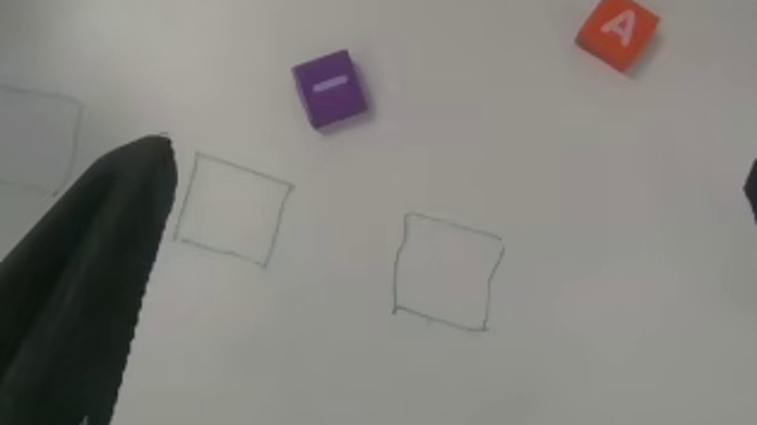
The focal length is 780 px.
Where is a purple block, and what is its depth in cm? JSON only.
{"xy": [328, 82], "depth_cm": 38.6}
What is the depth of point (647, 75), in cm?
40.0
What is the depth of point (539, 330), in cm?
37.9
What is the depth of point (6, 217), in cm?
39.3
